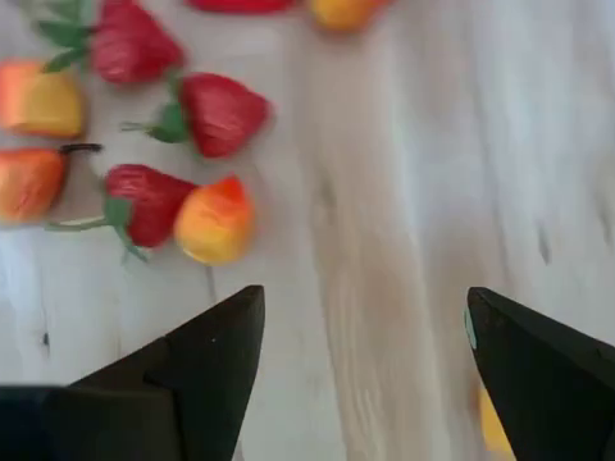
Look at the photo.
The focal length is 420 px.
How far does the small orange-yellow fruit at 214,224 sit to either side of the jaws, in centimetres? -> Maybe 5cm to the left.
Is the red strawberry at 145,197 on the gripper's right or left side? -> For the red strawberry at 145,197, it's left.
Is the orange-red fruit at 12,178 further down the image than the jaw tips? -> No.
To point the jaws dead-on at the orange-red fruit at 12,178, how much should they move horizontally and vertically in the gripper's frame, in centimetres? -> You'd move 13cm to the left and 2cm up.
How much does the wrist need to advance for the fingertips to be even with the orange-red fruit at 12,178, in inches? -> 2in more.
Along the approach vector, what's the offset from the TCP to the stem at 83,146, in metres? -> Around 0.08m forward.
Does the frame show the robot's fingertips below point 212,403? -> No.
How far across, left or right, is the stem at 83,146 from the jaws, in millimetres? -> About 113mm to the left.
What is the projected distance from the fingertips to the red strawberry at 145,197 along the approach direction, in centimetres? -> 5cm ahead.
